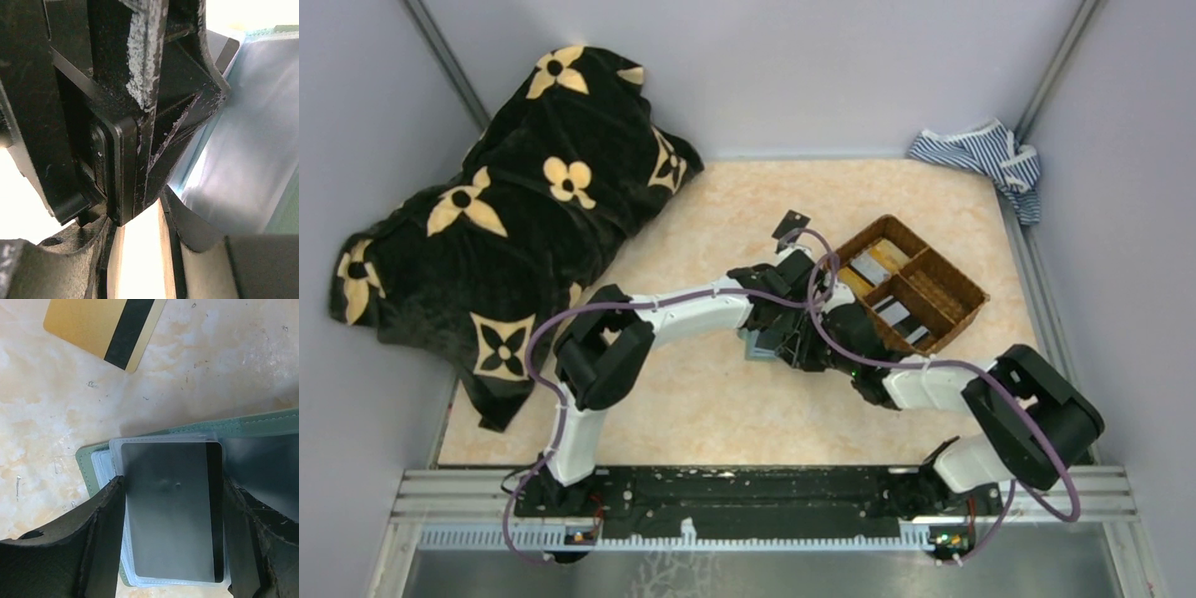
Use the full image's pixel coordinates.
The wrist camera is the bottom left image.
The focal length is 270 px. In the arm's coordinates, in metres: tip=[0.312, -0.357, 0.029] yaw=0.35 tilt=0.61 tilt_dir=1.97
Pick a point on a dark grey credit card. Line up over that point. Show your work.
Dark grey credit card: at (171, 505)
Spot straight below the gripper: (175, 483)
Error right in the picture ≈ -0.003 m
Error up in the picture ≈ -0.013 m
Picture right, in the arm's axes = (cos(yaw), sin(yaw)) = (cos(0.35), sin(0.35)) = (0.939, 0.343)
Picture up, in the arm's axes = (-sin(yaw), cos(yaw)) = (-0.343, 0.939)
Move = error right · picture right + error up · picture up = -0.003 · (0.939, 0.343) + (-0.013) · (-0.343, 0.939) = (0.002, -0.013) m
Goal = tip + move = (0.312, -0.357) + (0.002, -0.013) = (0.314, -0.370) m
Distance to move = √(0.002² + (-0.013)²) = 0.013 m
Lined up already (within 0.02 m)? 0.013 < 0.02, so yes
